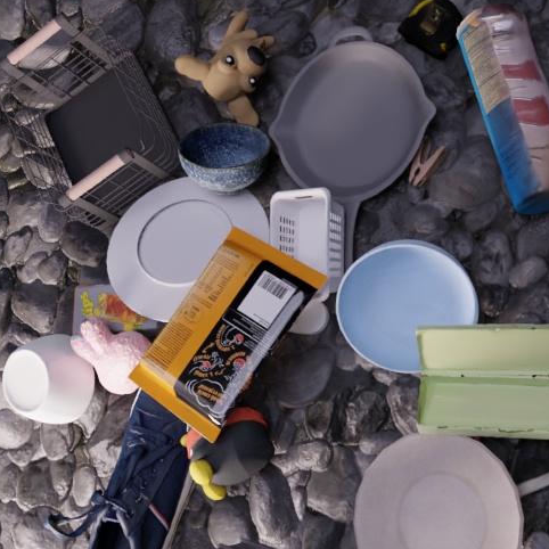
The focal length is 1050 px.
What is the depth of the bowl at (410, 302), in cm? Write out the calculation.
Opposite edges: (351, 348), (455, 259)
Actual size ≈ 14.9 cm
Apparent size = √((455 − 351)² + (348 − 259)²) = 137 px
Depth = focal length × actual size / apparent size = 1050 × 14.9 / 137 = 114.2 cm
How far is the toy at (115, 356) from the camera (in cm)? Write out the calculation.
Opposite edges: (70, 340), (138, 364)
Actual size ≈ 8.7 cm
Apparent size = √((138 − 70)² + (364 − 340)²) = 72 px
Depth = focal length × actual size / apparent size = 1050 × 8.7 / 72 = 126.9 cm
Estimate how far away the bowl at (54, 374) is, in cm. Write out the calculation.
Opposite edges: (2, 379), (95, 379)
Actual size ≈ 11.8 cm
Apparent size = 95 − 2 = 93 px
Depth = focal length × actual size / apparent size = 1050 × 11.8 / 93 = 133.2 cm
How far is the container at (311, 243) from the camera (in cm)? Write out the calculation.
Opposite edges: (322, 188), (322, 300)
Actual size ≈ 13.0 cm
Apparent size = 300 − 188 = 112 px
Depth = focal length × actual size / apparent size = 1050 × 13.0 / 112 = 121.9 cm
